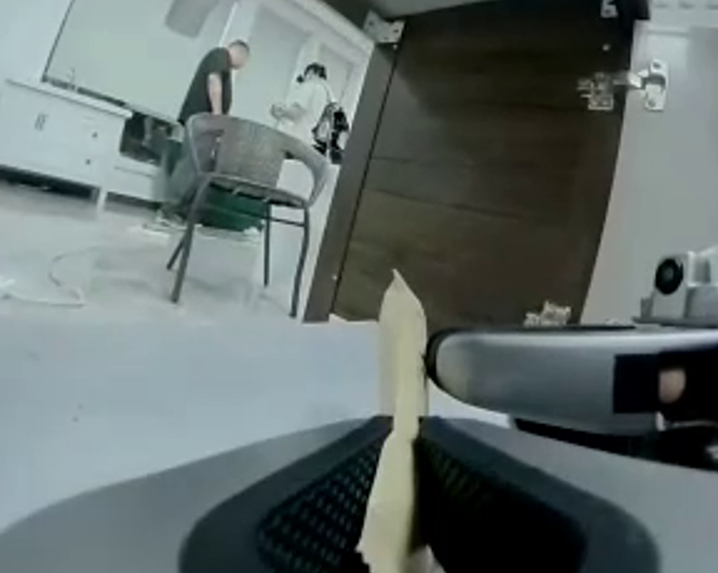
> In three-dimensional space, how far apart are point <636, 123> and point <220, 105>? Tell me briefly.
roughly 286 centimeters
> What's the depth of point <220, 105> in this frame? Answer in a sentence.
It's roughly 255 centimeters from the lens.
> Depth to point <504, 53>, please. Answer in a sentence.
It's roughly 44 centimeters from the lens.
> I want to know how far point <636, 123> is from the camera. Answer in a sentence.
It's 31 centimeters away.
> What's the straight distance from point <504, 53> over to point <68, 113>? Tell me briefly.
About 315 centimeters apart.
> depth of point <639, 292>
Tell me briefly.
Around 32 centimeters.
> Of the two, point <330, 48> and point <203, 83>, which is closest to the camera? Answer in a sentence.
That would be point <203, 83>.
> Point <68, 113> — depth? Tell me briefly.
228 centimeters.
